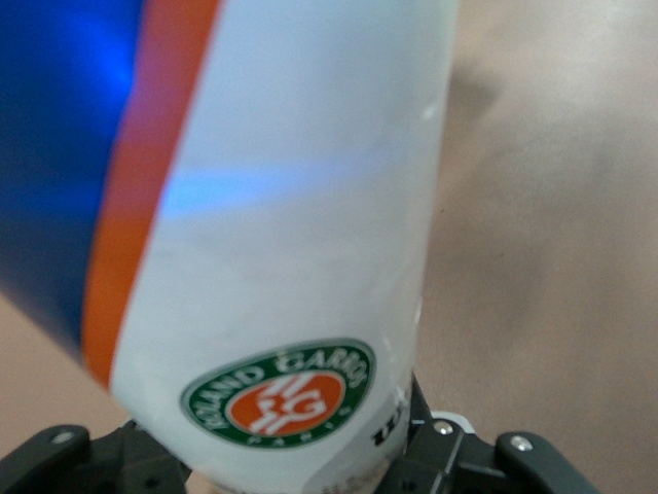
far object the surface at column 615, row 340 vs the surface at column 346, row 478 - The surface at column 615, row 340
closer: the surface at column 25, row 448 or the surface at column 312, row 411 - The surface at column 312, row 411
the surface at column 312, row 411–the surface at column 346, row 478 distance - 30 mm
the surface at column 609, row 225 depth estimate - 264 mm
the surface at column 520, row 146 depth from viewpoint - 335 mm
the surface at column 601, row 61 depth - 440 mm
